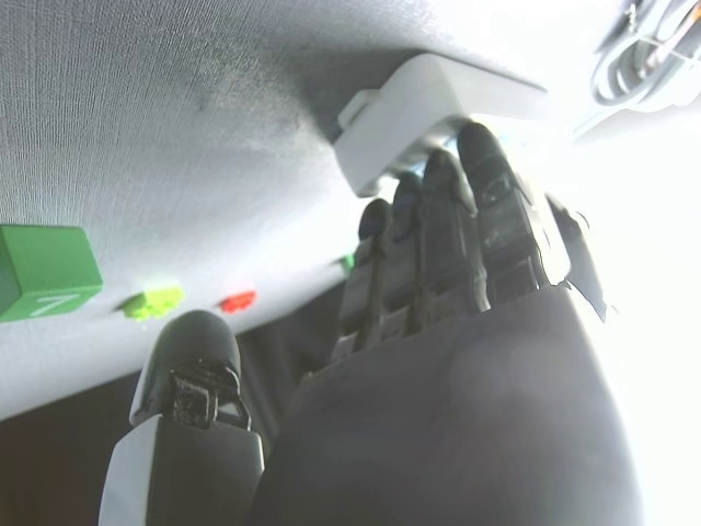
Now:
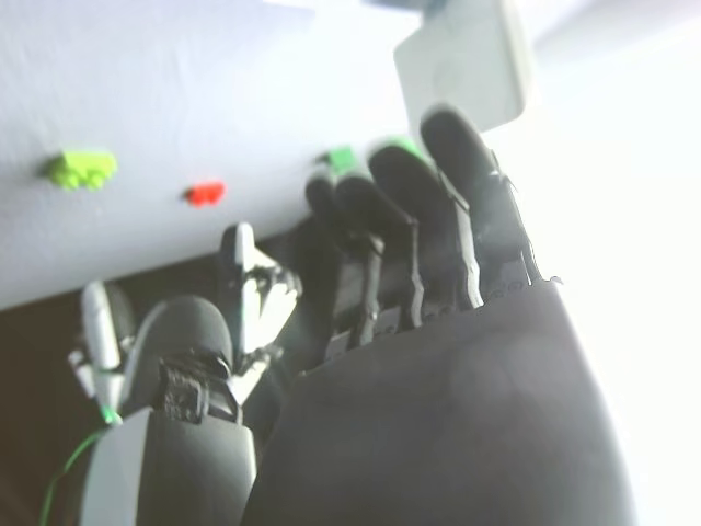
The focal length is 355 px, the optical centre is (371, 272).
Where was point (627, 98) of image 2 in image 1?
[600, 201]
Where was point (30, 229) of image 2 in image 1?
[79, 351]
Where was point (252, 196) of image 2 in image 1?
[273, 296]
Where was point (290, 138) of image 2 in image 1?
[322, 252]
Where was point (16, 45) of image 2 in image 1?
[154, 229]
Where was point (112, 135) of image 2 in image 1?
[189, 273]
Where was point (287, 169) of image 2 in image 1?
[310, 272]
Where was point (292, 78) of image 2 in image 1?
[342, 215]
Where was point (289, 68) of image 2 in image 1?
[342, 210]
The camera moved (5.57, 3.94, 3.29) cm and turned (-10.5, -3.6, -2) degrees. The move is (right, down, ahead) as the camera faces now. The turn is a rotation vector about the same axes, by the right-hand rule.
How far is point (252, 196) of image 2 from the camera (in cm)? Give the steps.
In image 1: (273, 296)
Lens distortion: small
Corrected for the turn = (273, 296) rotated by (10.5, 3.6, 2) degrees = (297, 228)
Shift in x = 297 − 252 = 45 px
Pixels from centre = 297 − 371 = -74 px
Depth = (focal length × move right − pixels from centre × move ahead) / shift = (355 × 5.57 − (-74) × 3.29) / 45 = (1977.35 − (-243.46)) / 45 = 2220.81 / 45 = 49.4 cm
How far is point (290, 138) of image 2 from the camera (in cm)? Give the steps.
In image 1: (322, 252)
Lens distortion: small
Corrected for the turn = (322, 252) rotated by (10.5, 3.6, 2) degrees = (345, 184)
Shift in x = 345 − 290 = 55 px
Pixels from centre = 345 − 371 = -26 px
Depth = (focal length × move right − pixels from centre × move ahead) / shift = (355 × 5.57 − (-26) × 3.29) / 55 = (1977.35 − (-85.54)) / 55 = 2062.89 / 55 = 37.5 cm
